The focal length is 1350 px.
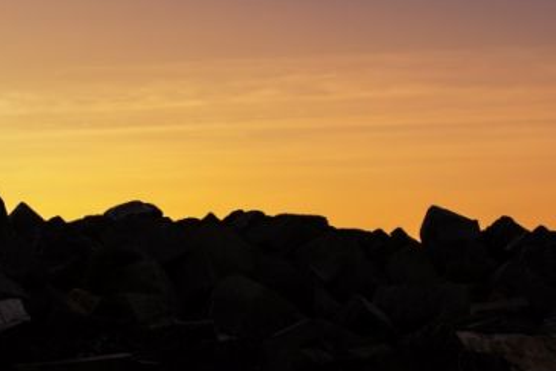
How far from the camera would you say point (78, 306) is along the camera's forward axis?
16.5m

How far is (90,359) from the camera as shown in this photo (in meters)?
13.6

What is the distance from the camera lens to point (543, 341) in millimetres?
15649

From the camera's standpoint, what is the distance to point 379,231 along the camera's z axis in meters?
23.8

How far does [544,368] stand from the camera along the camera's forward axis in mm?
15124

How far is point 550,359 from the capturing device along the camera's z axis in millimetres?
15318
